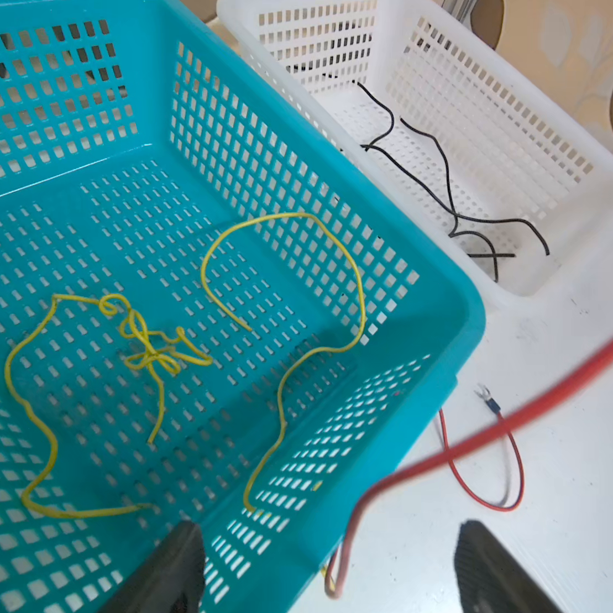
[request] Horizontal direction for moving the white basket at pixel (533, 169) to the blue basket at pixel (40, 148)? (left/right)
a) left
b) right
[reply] a
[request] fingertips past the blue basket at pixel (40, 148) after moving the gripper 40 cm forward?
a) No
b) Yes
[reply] b
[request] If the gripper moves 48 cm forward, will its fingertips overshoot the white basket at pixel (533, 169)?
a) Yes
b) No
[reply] a
